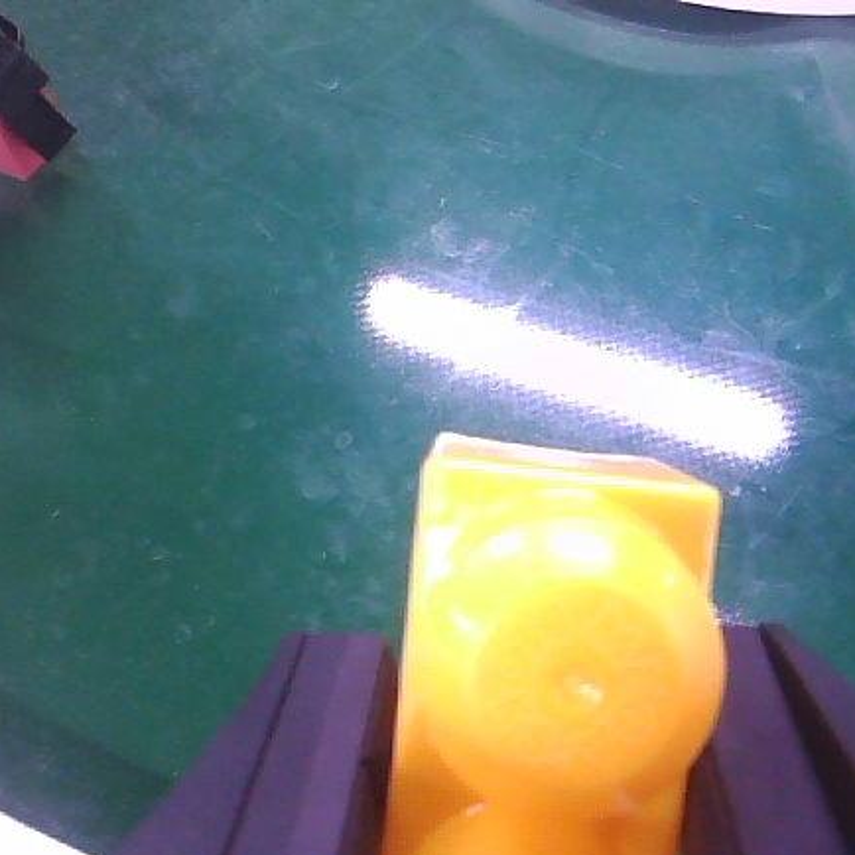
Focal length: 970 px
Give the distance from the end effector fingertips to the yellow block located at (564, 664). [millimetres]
36

